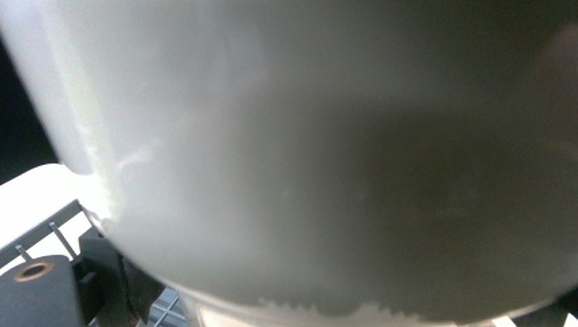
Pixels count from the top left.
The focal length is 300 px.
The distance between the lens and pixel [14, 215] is 34.4 cm.
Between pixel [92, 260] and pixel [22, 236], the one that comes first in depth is pixel [92, 260].
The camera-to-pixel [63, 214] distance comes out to 18.8 cm.
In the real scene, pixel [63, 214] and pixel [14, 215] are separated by 23.7 cm, point to point.
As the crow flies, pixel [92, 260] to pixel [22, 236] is 13.6 cm.
